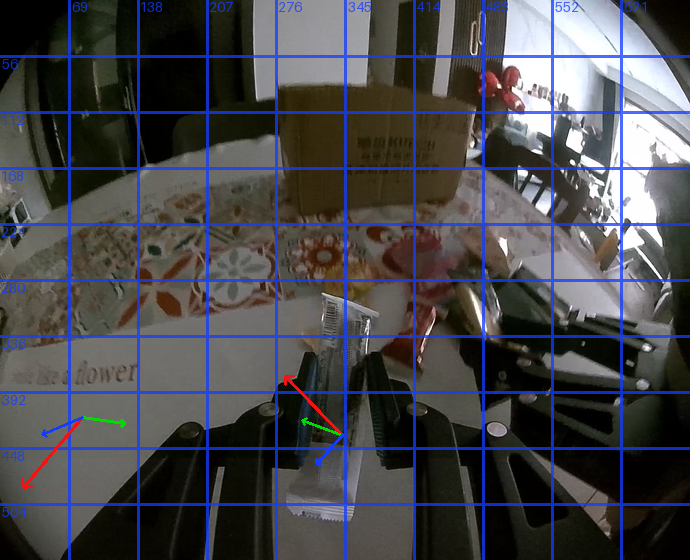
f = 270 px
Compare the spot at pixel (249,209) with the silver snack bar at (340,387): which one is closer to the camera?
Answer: The silver snack bar at (340,387)
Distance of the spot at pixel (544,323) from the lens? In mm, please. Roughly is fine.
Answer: 122 mm
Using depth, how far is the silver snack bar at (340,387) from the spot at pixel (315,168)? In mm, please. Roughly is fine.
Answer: 233 mm
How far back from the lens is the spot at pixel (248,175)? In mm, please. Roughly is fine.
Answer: 404 mm
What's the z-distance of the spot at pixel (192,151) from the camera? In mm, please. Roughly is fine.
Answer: 554 mm
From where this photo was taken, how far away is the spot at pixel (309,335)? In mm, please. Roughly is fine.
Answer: 188 mm
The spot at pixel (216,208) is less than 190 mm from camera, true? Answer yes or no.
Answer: No
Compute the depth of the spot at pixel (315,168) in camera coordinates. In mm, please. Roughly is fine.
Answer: 260 mm
